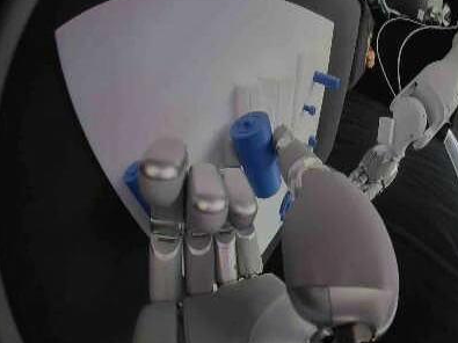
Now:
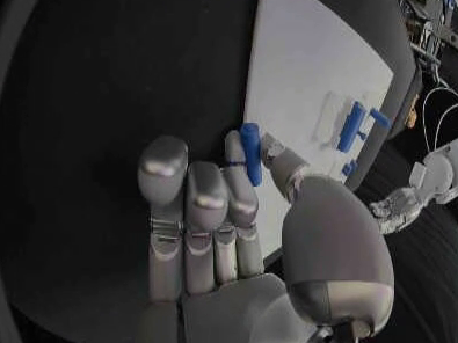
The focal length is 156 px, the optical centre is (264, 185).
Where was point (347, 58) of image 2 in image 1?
[247, 37]
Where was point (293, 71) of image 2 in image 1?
[155, 116]
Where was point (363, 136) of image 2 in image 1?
[312, 110]
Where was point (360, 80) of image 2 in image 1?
[283, 53]
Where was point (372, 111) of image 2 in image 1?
[316, 77]
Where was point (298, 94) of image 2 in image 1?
[180, 134]
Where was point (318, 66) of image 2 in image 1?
[196, 79]
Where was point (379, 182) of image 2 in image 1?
[353, 133]
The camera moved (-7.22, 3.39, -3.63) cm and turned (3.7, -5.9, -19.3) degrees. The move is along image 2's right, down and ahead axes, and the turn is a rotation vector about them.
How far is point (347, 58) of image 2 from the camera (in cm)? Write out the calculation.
In image 1: (247, 37)
Lens distortion: too large to triangulate
Depth: about 15.4 cm
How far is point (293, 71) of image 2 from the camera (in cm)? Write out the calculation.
In image 1: (155, 116)
Lens distortion: too large to triangulate
Depth: about 12.6 cm
